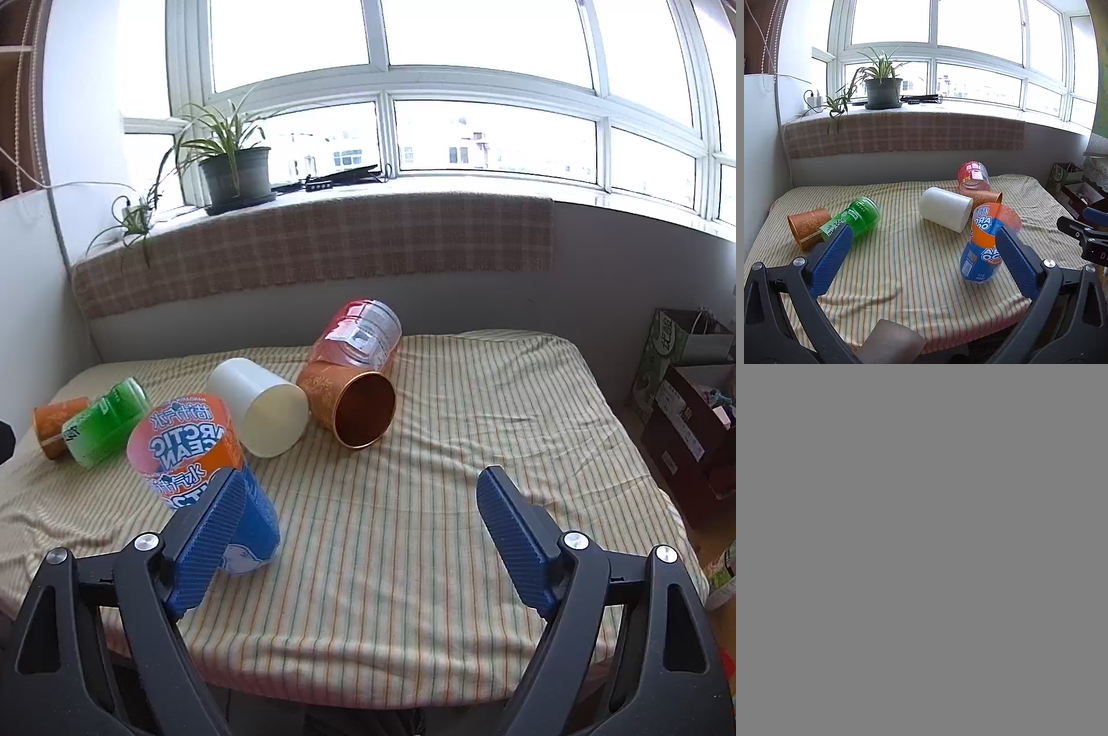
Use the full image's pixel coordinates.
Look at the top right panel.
Query: How far is the bed @ (908, 266) from me, looking through this camera?
Result: Approx. 0.27 metres
Query: How far is the point at (1026, 172) from me, looking through this camera?
Result: Approx. 0.72 metres
Query: How far is the point at (993, 246) from me, looking through this camera?
Result: Approx. 0.19 metres
Query: How far is the point at (924, 84) from me, looking through this camera?
Result: Approx. 1.16 metres
Query: How far is the point at (1059, 245) from me, looking through this camera?
Result: Approx. 0.29 metres
Query: How far is the point at (975, 205) from me, looking through this camera?
Result: Approx. 0.36 metres
